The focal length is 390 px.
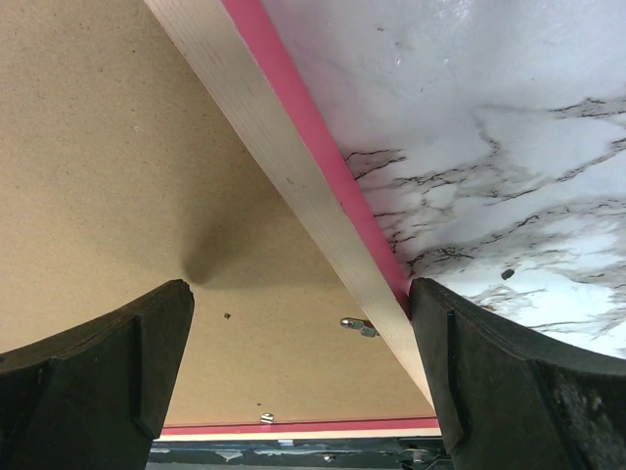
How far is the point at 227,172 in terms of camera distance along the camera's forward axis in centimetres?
12.1

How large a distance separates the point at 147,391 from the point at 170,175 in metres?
0.066

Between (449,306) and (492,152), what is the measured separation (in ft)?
0.152

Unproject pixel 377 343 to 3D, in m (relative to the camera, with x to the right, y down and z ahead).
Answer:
(0.029, 0.050, 0.181)

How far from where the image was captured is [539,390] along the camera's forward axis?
0.211 feet

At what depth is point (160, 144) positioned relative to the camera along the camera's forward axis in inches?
4.61

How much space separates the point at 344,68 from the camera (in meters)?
0.098

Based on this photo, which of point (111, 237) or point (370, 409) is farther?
point (370, 409)

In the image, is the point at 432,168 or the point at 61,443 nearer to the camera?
the point at 61,443

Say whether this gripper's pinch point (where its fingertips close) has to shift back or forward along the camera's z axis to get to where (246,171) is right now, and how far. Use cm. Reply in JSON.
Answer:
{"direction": "back", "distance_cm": 2.9}

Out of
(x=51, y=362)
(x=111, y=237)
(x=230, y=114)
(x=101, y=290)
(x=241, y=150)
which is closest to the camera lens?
(x=51, y=362)

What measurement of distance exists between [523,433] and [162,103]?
0.116 m

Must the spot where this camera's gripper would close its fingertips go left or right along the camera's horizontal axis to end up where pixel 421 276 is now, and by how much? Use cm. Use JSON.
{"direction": "right", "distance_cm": 4.9}

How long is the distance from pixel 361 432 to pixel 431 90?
0.226 m

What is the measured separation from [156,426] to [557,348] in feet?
0.364

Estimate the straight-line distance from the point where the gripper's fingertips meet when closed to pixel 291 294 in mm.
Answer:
13

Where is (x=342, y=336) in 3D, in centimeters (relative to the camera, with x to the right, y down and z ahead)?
(1.3, 4.6, 17.9)

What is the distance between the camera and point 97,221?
0.144 meters

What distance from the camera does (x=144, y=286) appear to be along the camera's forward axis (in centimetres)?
16.9

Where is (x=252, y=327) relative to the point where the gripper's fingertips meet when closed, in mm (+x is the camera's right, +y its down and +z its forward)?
(-24, 23, 34)

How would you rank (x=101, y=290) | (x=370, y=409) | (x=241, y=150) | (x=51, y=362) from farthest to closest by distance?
(x=370, y=409) > (x=101, y=290) > (x=241, y=150) > (x=51, y=362)

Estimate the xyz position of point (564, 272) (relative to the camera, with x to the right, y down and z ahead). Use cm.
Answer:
(9.4, 1.3, 14.4)

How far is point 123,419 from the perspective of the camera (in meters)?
0.096

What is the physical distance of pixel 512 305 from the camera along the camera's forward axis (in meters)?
0.162

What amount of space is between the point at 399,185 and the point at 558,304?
0.093 metres

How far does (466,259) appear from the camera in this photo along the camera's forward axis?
146mm

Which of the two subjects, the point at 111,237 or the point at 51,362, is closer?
the point at 51,362
